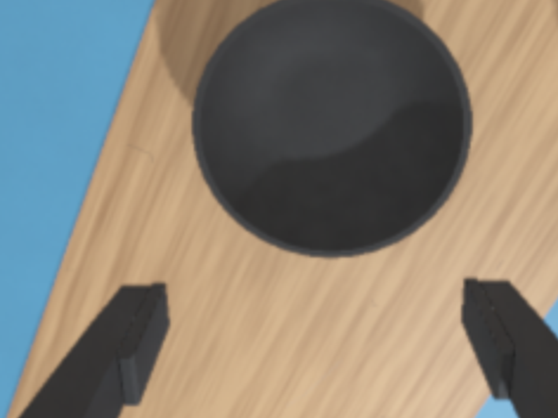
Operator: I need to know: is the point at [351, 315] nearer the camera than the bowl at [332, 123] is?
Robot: Nope
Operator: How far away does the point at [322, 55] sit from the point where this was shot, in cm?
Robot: Approximately 22 cm.
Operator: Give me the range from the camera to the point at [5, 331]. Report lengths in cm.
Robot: Close to 29 cm.
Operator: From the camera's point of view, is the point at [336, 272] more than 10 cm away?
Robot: Yep
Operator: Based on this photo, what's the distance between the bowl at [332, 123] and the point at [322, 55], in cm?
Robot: About 3 cm apart.
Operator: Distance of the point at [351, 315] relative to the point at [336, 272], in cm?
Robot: 2 cm or so.
